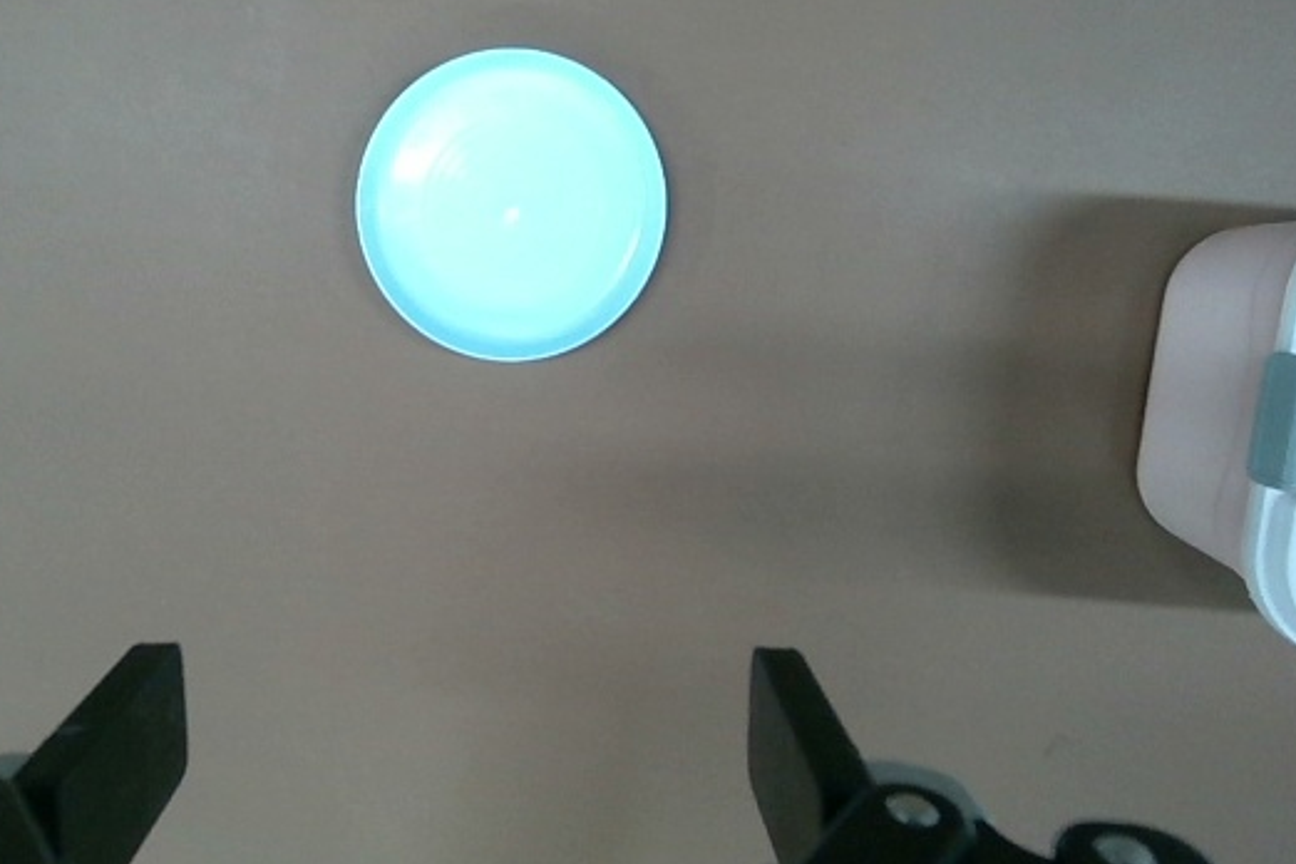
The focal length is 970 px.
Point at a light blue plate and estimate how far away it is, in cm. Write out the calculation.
Position in the image: (510, 177)
Opposite edges: (512, 50), (512, 361)
Size in the image = 361 - 50 = 311 px
Physical size ≈ 18.5 cm
Distance from the camera = focal length · physical size / size in the image = 970 · 18.5 / 311 = 57.7 cm
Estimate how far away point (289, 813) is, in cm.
64.4
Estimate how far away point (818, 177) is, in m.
0.592
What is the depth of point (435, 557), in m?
0.621
